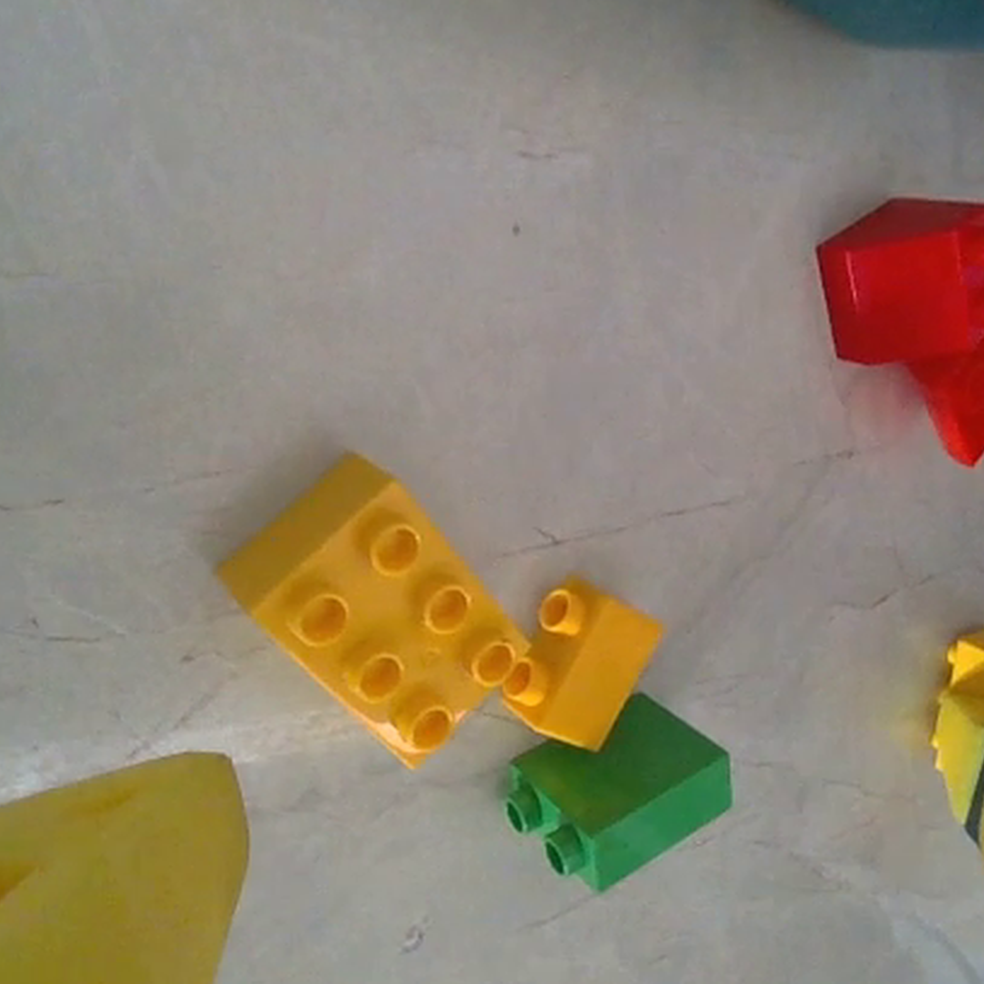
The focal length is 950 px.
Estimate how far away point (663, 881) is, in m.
0.255
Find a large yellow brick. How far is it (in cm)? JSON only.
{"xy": [373, 605], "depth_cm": 16.0}
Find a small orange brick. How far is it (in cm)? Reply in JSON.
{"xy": [583, 663], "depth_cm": 19.8}
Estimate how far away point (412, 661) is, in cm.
16.7
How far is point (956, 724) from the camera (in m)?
0.293
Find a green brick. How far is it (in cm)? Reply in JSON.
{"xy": [620, 794], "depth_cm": 19.9}
